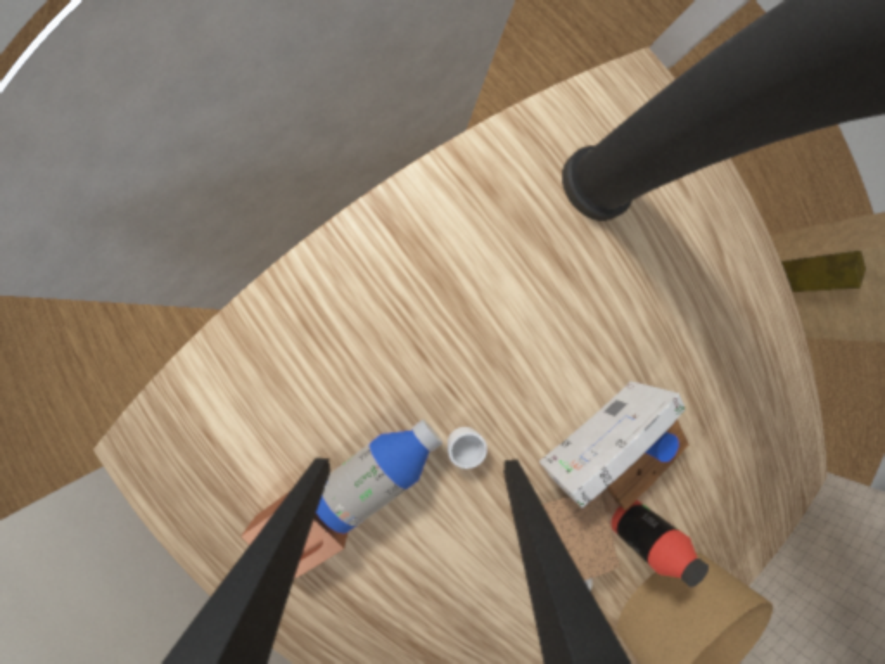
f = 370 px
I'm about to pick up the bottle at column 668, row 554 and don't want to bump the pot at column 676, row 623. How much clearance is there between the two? 12 cm
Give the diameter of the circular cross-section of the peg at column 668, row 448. 3 cm
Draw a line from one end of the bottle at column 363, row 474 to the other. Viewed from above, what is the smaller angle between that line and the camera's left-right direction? 39 degrees
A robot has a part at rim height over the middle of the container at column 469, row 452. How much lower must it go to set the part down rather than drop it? 2 cm
